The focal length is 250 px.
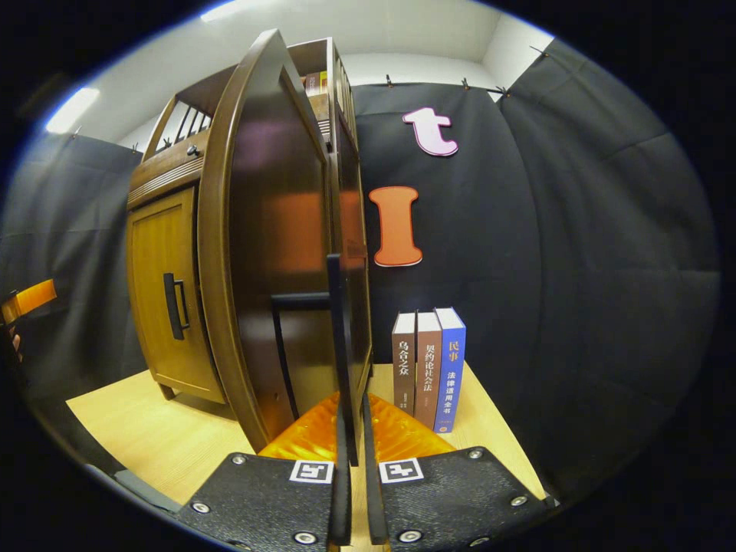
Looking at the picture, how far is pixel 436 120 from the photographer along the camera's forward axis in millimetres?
805

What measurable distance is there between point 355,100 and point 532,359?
1.463m

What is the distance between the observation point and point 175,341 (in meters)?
0.423

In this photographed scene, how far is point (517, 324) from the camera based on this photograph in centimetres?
79.7

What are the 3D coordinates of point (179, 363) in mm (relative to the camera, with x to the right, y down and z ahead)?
(-460, 243, 433)

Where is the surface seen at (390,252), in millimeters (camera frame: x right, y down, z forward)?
(80, -93, 852)

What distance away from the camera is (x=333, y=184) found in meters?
0.365

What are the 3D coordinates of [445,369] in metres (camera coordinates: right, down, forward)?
(0.142, 0.187, 0.393)

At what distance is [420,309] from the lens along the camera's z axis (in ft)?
2.814

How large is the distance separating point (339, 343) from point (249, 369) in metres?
0.050

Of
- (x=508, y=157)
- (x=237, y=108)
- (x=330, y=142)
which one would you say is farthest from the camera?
(x=508, y=157)

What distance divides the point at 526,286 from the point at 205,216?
0.967 m

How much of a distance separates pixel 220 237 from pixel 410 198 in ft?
2.706

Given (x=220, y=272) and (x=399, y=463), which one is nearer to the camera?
(x=399, y=463)

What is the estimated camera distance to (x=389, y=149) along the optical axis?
0.833 m

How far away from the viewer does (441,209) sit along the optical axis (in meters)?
0.830

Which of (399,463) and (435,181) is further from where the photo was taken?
(435,181)

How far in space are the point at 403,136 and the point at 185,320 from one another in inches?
39.37

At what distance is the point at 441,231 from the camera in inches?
32.81

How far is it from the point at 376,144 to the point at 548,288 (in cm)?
91.2

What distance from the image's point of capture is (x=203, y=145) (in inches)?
14.61

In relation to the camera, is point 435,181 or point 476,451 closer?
point 476,451

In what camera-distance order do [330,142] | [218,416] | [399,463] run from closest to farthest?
[399,463] → [330,142] → [218,416]
